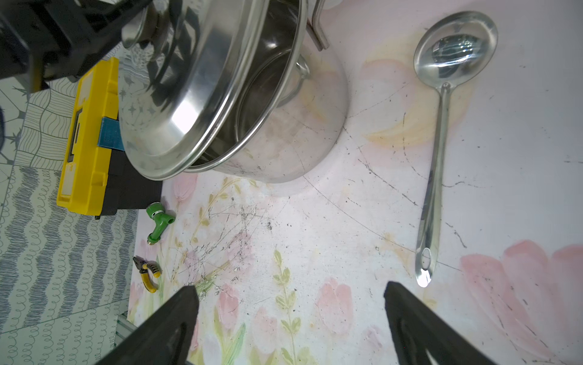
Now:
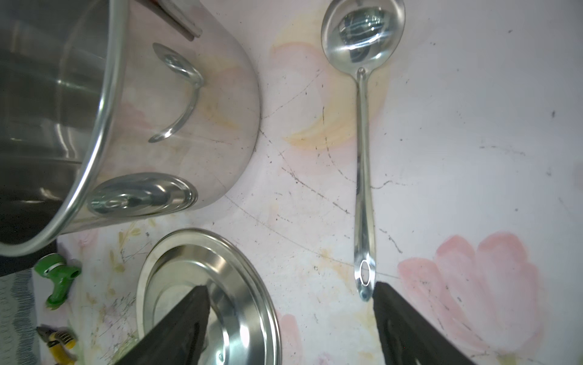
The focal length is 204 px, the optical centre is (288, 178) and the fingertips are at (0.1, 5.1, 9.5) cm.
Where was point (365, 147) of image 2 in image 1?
[441, 150]
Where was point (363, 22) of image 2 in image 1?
[456, 45]
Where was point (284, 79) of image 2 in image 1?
[372, 88]
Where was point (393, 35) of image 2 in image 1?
[482, 57]
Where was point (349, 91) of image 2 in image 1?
[431, 101]
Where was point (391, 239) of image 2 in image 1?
[457, 234]
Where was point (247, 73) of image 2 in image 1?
[341, 80]
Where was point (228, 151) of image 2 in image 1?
[314, 138]
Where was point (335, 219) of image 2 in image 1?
[402, 209]
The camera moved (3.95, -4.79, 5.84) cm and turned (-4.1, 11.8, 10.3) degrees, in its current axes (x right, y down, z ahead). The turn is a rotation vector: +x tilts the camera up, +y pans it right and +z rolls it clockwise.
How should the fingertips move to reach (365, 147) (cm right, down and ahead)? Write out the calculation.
Same point in image 1: (441, 150)
Lens distortion: small
Corrected for the turn = (441, 150) rotated by (4.1, -11.8, -10.3) degrees = (378, 118)
Disparity in y = 118 − 147 = -29 px
Pixels from centre = 118 − 178 = -60 px
Depth = (focal length × move down − pixels from centre × move ahead) / disparity = (204 × (-4.79) − (-60) × 5.84) / (-29) = (-977.16 − (-350.4)) / (-29) = -626.76 / (-29) = 21.6 cm
Right of the camera ≈ 8.1 cm
Down from the camera ≈ -3.0 cm
Offset = (right, down, depth) − fingertips = (8.1, -3.0, 21.6) − (0.1, 5.1, 9.5) = (8.0, -8.1, 12.1) cm
Is that point where the fingertips would close? no
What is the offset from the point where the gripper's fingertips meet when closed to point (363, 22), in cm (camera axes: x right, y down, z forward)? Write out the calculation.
Same point in image 1: (456, 45)
Lens distortion: small, but non-square pixels can throw off triangulation
Depth by eye ≈ 18.0 cm
Right of the camera ≈ 6.6 cm
Down from the camera ≈ -12.8 cm
Offset = (right, down, depth) − fingertips = (6.6, -12.8, 18.0) − (0.1, 5.1, 9.5) = (6.5, -17.9, 8.5) cm
Is that point where the fingertips would close? no
